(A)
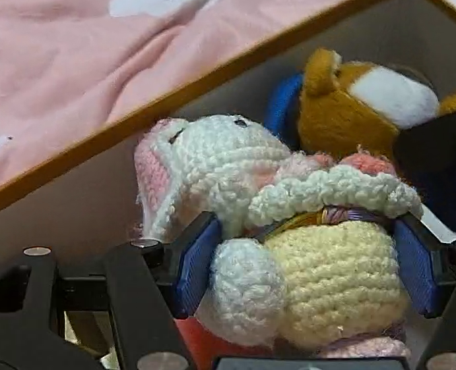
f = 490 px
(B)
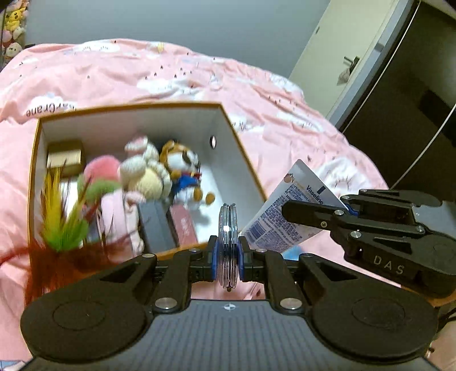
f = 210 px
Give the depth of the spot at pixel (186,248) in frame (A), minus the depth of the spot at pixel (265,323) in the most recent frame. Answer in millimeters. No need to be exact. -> 65
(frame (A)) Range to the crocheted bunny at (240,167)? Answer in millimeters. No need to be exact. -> 159
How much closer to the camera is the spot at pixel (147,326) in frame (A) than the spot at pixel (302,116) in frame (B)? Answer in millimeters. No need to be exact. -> 733
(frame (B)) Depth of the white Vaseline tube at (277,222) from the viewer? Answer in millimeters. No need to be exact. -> 191
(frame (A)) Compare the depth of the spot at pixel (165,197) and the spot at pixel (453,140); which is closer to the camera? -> spot at pixel (453,140)
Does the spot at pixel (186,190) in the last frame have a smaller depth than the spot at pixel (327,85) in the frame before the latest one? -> no
